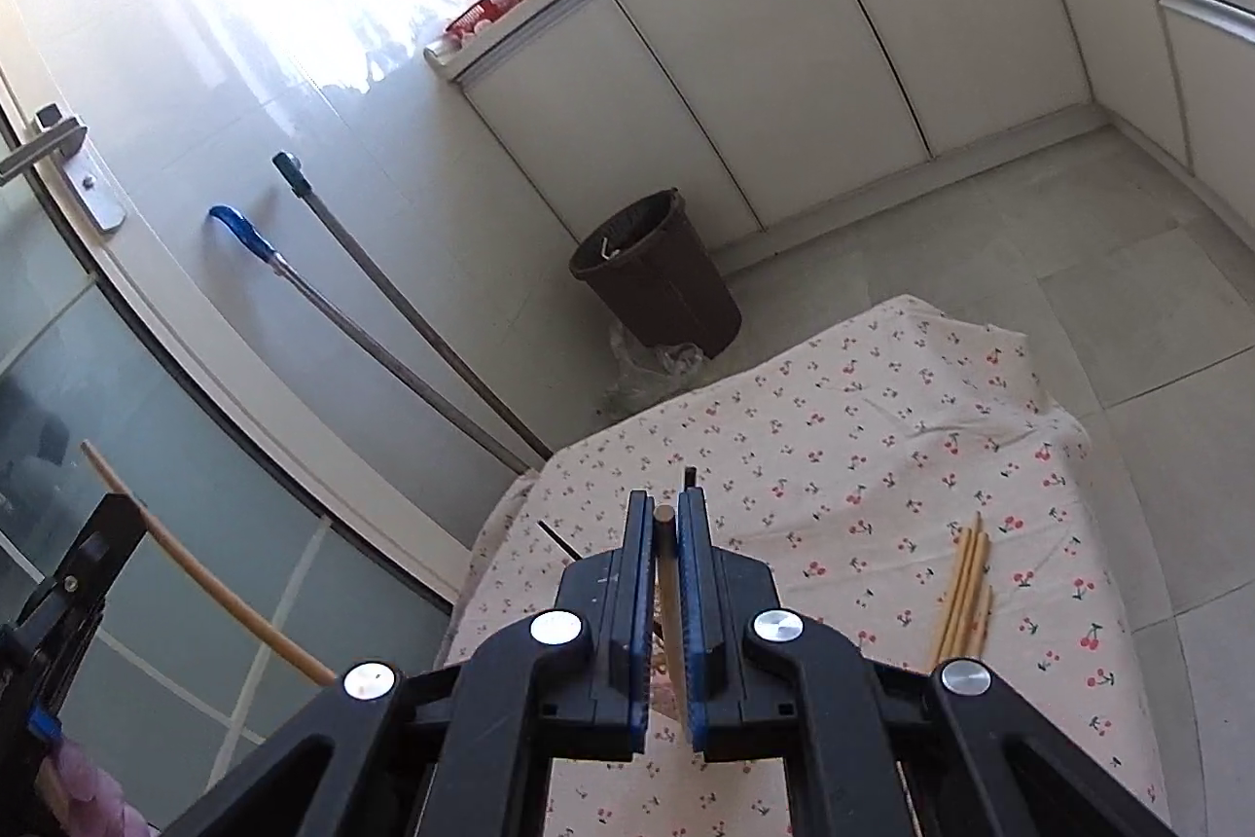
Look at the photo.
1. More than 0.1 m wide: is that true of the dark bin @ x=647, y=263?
yes
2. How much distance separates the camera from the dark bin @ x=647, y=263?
105.8 cm
